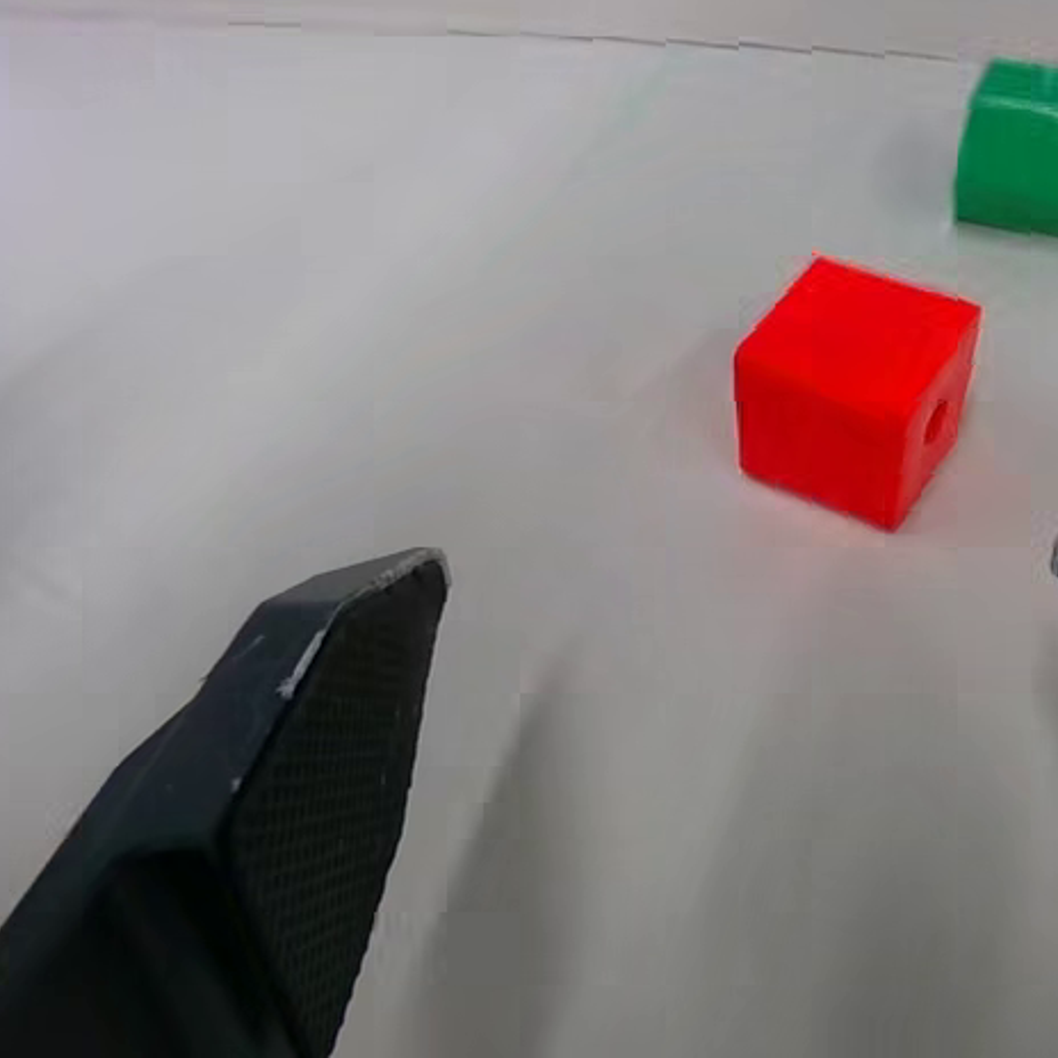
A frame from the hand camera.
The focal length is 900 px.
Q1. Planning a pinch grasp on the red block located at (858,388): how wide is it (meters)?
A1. approximately 0.040 meters

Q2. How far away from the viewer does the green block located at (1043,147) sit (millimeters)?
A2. approximately 180 millimeters

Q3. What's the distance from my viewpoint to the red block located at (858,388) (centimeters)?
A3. approximately 13.4 centimeters

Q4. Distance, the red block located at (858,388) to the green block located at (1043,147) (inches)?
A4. approximately 3.4 inches

